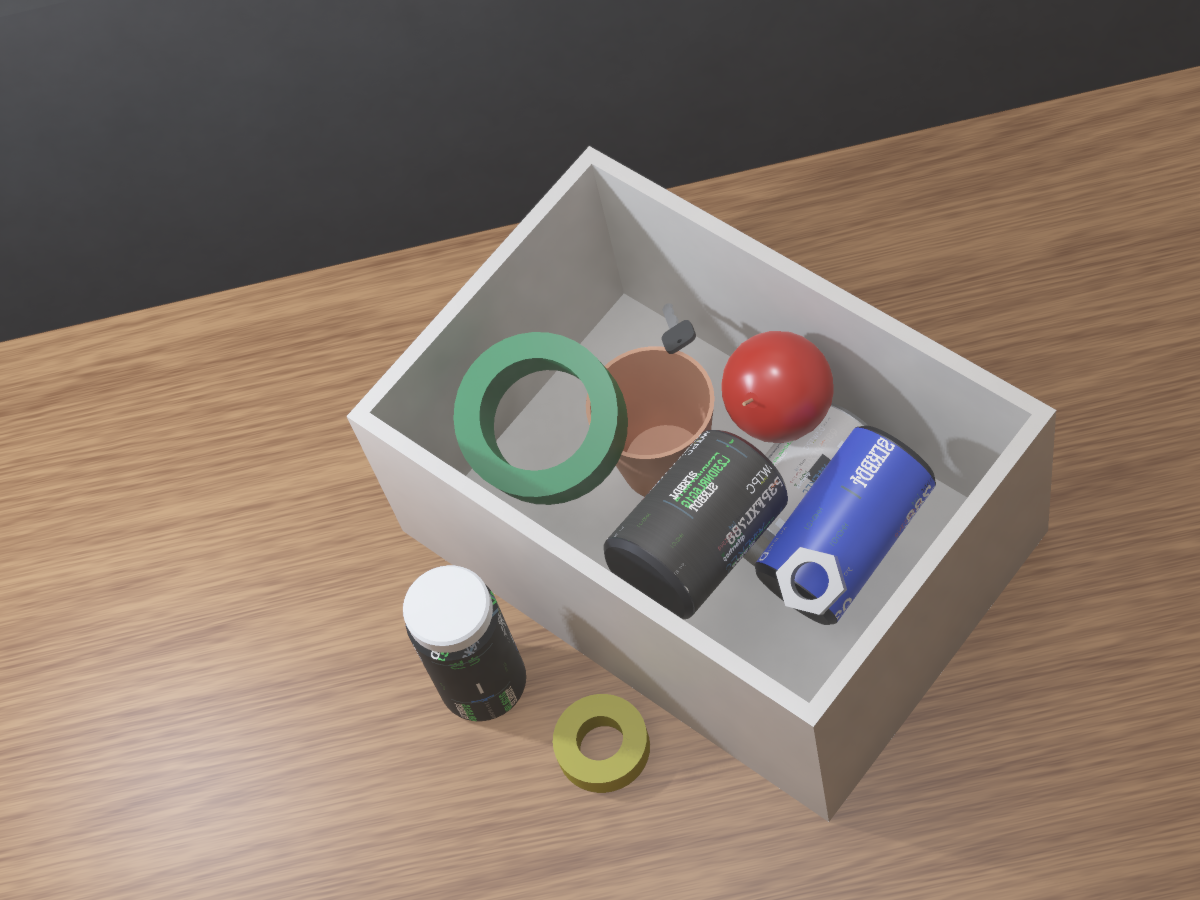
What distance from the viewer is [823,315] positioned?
1495 mm

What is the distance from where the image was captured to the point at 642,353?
5.139 feet

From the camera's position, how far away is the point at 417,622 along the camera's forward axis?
1442mm

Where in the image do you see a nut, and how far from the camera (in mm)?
(789, 581), 1419 mm

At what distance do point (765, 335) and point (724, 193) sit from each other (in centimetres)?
25.4

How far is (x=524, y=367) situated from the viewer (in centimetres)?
152.2

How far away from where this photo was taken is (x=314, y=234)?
6.698 feet

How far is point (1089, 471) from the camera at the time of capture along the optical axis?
1571mm

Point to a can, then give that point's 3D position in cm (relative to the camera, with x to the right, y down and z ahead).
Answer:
(697, 522), at (6.2, 4.6, 142.5)

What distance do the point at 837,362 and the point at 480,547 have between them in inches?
10.86

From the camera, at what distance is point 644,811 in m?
1.498

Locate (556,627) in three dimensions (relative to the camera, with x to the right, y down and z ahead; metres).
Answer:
(-0.030, 0.123, 1.550)

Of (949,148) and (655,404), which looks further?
(949,148)

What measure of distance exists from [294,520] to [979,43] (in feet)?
2.514

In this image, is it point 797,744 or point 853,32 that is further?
point 853,32

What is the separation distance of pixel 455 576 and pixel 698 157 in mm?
709

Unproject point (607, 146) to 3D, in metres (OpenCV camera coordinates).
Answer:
(0.007, -0.272, 2.005)

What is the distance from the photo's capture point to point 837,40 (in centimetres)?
193.4

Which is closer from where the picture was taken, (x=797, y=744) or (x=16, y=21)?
(x=797, y=744)
